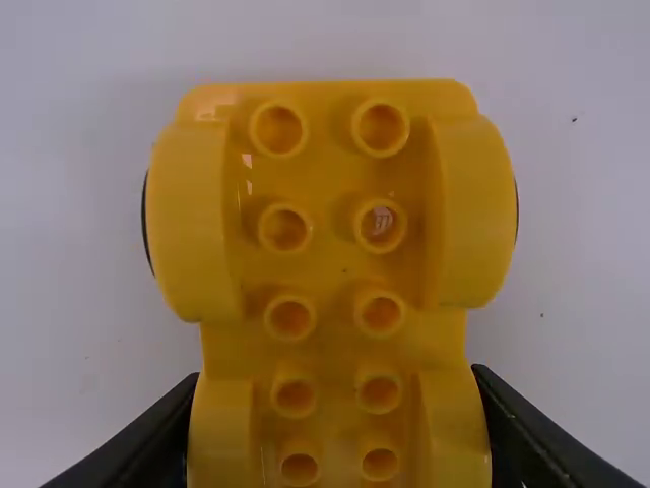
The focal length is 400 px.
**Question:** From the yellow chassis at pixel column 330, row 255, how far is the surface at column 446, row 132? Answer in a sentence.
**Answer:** The 3D distance between the yellow chassis at pixel column 330, row 255 and the surface at column 446, row 132 comes to 29 millimetres.

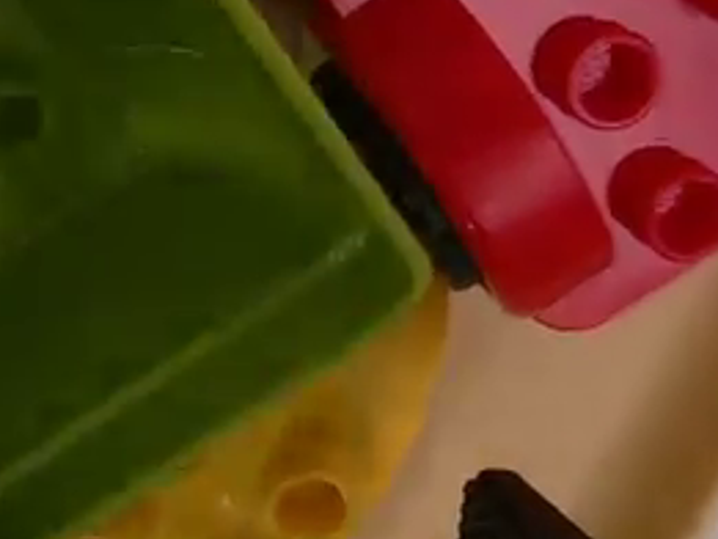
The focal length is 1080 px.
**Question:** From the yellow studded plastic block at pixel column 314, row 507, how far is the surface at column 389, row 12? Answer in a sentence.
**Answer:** The 3D distance between the yellow studded plastic block at pixel column 314, row 507 and the surface at column 389, row 12 comes to 53 millimetres.

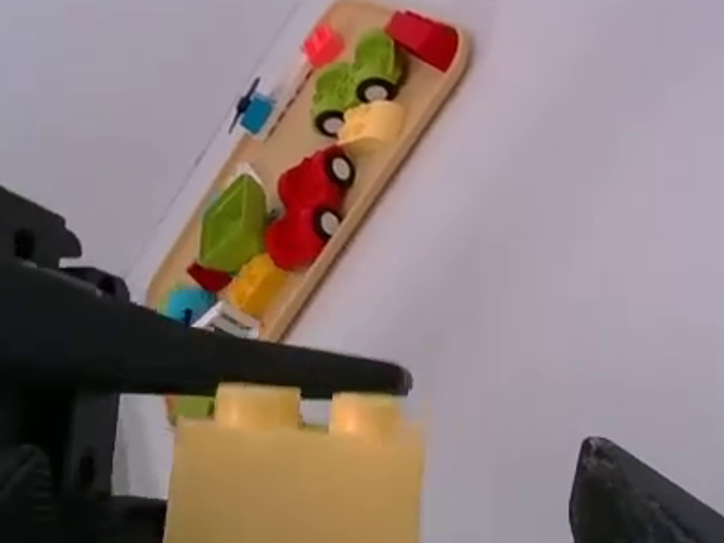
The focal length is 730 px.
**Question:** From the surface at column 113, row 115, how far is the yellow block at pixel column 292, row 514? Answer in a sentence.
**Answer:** The 3D distance between the surface at column 113, row 115 and the yellow block at pixel column 292, row 514 comes to 776 millimetres.

